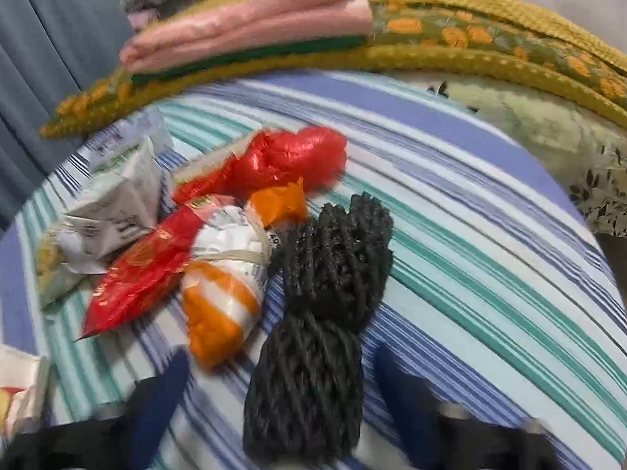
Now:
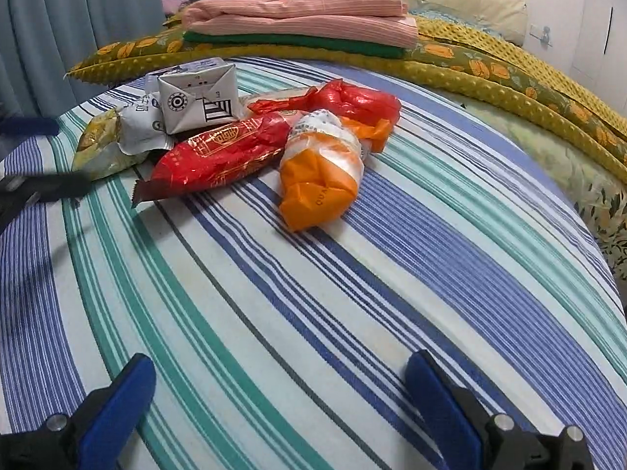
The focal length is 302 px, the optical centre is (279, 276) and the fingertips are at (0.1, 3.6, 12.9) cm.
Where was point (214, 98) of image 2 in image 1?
[122, 217]
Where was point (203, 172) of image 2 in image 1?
[126, 305]
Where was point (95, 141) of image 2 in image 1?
[46, 267]
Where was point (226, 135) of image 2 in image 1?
[143, 254]
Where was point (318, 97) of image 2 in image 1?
[240, 165]
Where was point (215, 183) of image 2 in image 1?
[142, 310]
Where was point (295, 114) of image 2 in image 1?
[210, 204]
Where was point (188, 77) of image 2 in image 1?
[91, 205]
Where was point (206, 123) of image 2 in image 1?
[125, 241]
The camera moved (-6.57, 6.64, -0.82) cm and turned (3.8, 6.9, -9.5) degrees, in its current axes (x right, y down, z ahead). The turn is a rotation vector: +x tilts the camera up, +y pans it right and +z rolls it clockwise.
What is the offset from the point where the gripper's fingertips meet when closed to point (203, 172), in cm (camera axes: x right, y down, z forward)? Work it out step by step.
Same point in image 1: (126, 305)
Lens distortion: too large to triangulate
Depth by eye: about 15.1 cm
Right of the camera: about -4.0 cm
Down from the camera: about -5.5 cm
From the fingertips = (right, down, depth) - fingertips = (-4.0, -5.5, 15.1) - (0.1, 3.6, 12.9) = (-4.1, -9.1, 2.2) cm
Between the fingers? no
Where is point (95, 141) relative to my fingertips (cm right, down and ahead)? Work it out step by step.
Same point in image 1: (46, 267)
Lens distortion: too large to triangulate
Depth by eye: about 16.4 cm
Right of the camera: about -12.6 cm
Down from the camera: about -9.3 cm
From the fingertips = (right, down, depth) - fingertips = (-12.6, -9.3, 16.4) - (0.1, 3.6, 12.9) = (-12.7, -12.9, 3.5) cm
Between the fingers? no
